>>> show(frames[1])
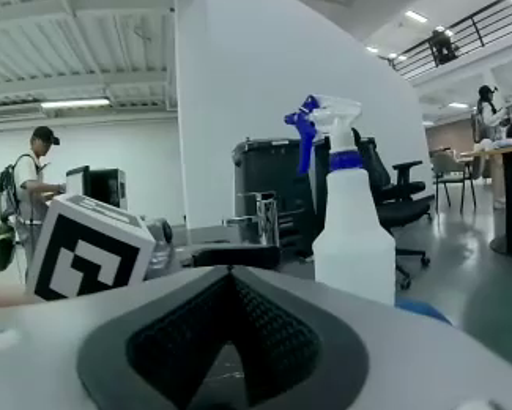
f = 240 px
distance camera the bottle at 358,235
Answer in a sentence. The estimated depth of the bottle at 358,235 from the camera is 0.7 feet.
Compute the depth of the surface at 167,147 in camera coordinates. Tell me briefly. The depth of the surface at 167,147 is 13.3 feet.
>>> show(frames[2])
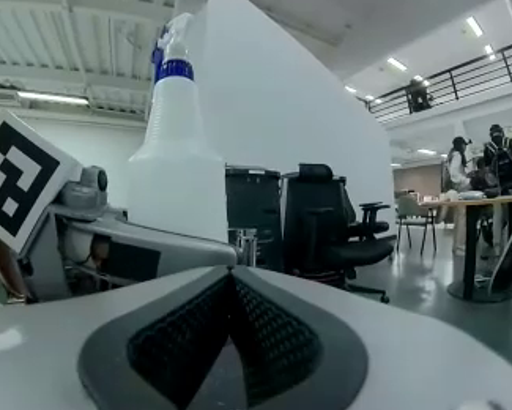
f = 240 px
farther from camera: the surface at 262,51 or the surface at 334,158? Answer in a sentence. Given the surface at 262,51 and the surface at 334,158, the farther one from the lens is the surface at 334,158.
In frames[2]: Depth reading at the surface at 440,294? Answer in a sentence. The z-distance from the camera to the surface at 440,294 is 5.7 feet.
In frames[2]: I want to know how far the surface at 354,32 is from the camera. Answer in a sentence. In camera coordinates, the surface at 354,32 has a depth of 19.0 feet.
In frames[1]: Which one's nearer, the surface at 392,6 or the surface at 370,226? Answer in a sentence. Looking at the surface at 392,6 and the surface at 370,226, what sits nearer the lens is the surface at 370,226.
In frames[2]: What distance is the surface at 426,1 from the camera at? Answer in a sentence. By my estimate, the surface at 426,1 is 12.3 feet from the camera.
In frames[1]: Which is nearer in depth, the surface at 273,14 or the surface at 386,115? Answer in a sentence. Depth-wise, of the surface at 273,14 and the surface at 386,115, the nearer is the surface at 273,14.
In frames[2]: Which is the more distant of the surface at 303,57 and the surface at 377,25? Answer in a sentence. Comparing how far the surface at 303,57 and the surface at 377,25 are from the camera, the farther is the surface at 377,25.
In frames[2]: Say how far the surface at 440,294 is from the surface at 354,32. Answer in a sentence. The estimated distance from the surface at 354,32 to the surface at 440,294 is 24.0 feet.
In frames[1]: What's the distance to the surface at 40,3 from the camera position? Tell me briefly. The depth at the surface at 40,3 is 3.7 feet.
